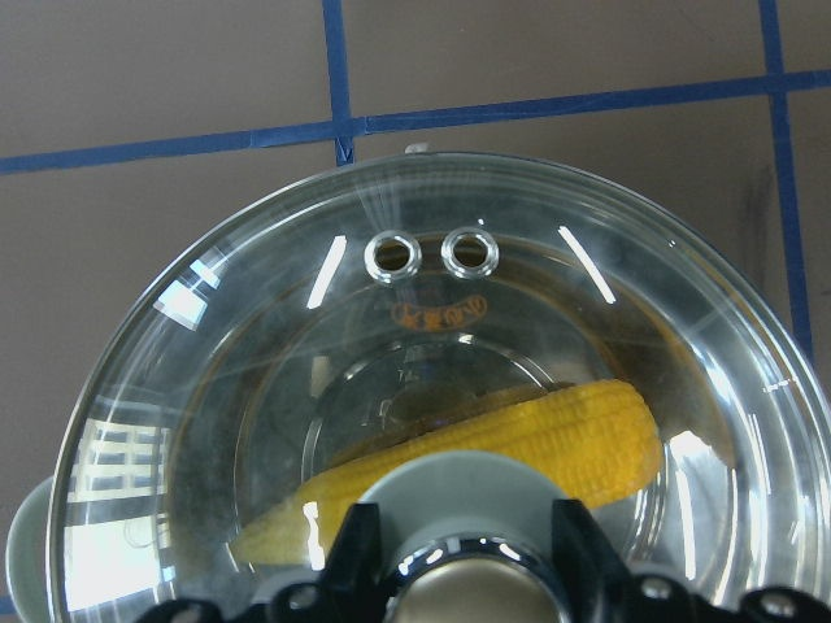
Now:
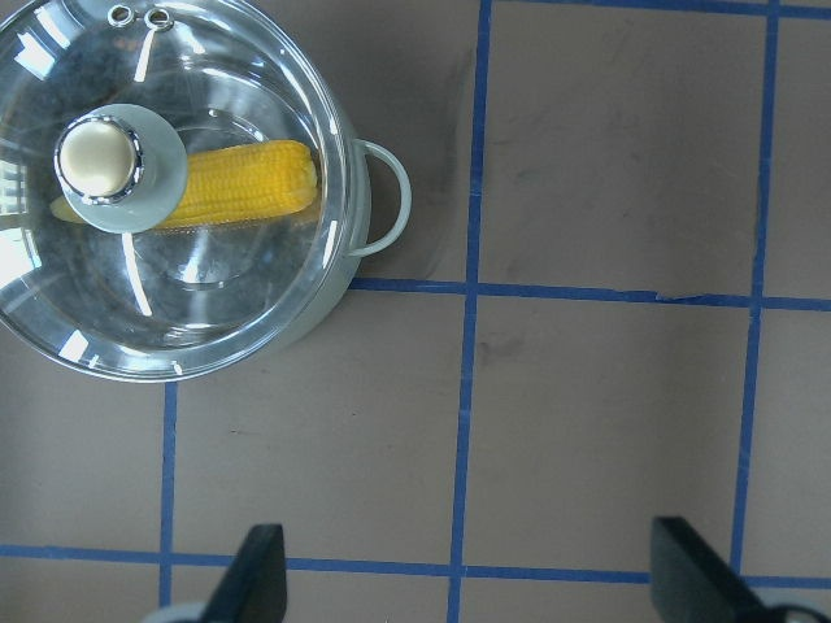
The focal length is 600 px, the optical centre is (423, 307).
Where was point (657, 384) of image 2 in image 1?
out of view
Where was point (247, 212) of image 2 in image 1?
hidden
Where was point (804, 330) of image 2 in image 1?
out of view
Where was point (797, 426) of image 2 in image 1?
out of view
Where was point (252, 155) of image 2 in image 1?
[569, 424]
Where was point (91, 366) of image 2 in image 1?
out of view
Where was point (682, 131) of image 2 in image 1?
out of view
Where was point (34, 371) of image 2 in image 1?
out of view
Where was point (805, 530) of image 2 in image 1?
out of view
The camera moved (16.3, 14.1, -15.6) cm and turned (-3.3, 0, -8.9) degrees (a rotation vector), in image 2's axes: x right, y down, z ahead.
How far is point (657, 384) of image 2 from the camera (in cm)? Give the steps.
Match in image 1: out of view, so can't triangulate
Estimated depth ≈ 49.6 cm
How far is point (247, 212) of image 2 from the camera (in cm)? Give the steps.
Match in image 1: hidden, so can't triangulate
Estimated depth ≈ 40.9 cm
